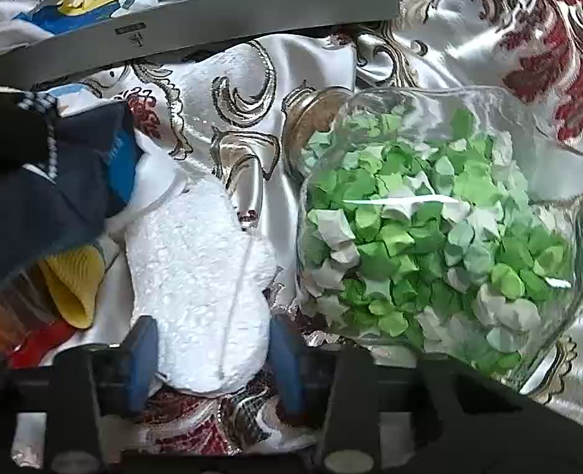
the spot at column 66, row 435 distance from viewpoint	2.4 inches
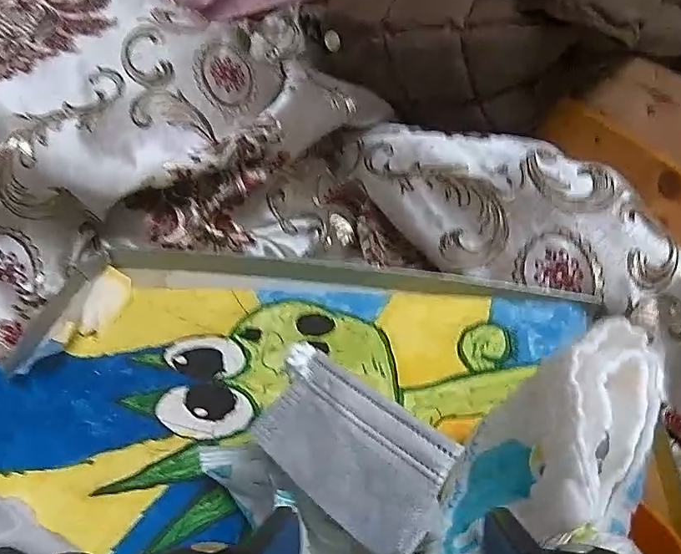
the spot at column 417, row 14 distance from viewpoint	24.1 inches
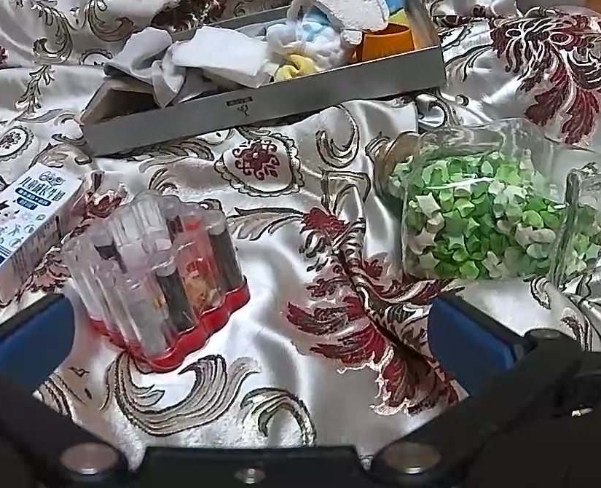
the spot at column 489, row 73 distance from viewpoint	17.9 inches
